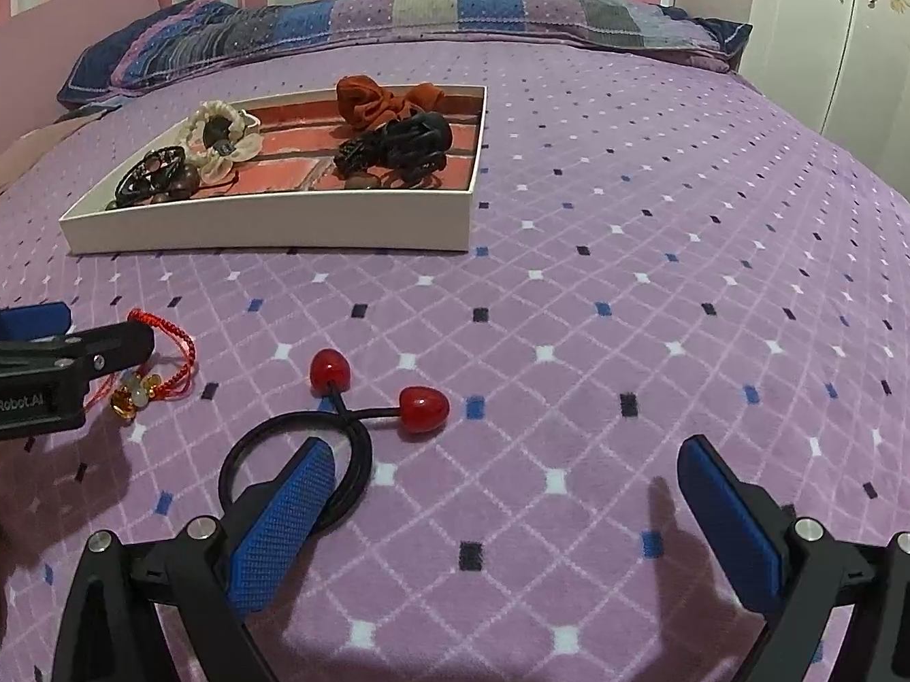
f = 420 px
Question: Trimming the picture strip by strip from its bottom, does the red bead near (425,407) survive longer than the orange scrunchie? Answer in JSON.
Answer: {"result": "no"}

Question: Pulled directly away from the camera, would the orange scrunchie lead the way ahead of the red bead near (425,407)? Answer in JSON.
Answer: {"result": "yes"}

